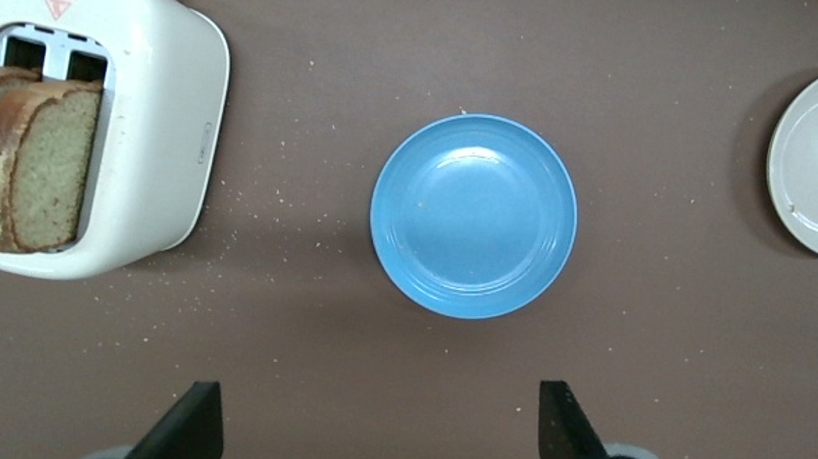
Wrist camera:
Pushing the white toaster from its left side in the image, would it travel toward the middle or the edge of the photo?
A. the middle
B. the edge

A. the middle

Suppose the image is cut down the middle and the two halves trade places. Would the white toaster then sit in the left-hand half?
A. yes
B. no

B. no

